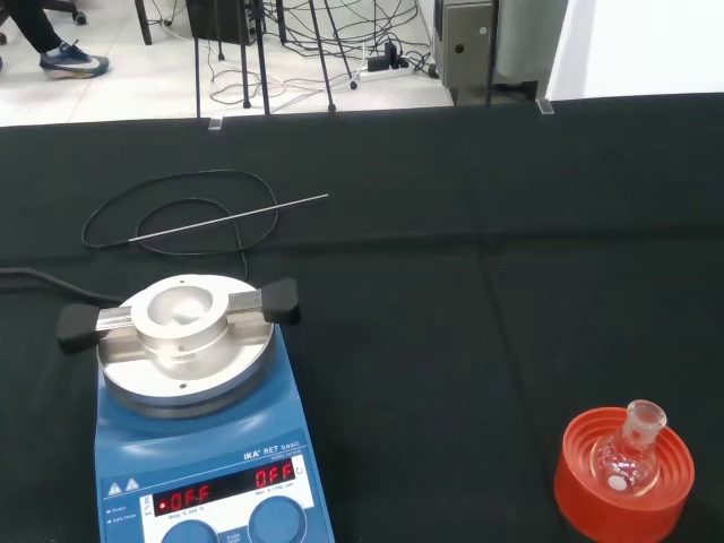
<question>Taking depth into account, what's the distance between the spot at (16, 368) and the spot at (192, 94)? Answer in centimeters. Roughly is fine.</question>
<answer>252 centimeters</answer>
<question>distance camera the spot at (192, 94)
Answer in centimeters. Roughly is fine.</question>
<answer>301 centimeters</answer>
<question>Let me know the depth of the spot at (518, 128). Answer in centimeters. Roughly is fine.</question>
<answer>101 centimeters</answer>
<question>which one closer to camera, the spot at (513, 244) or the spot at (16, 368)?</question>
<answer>the spot at (16, 368)</answer>
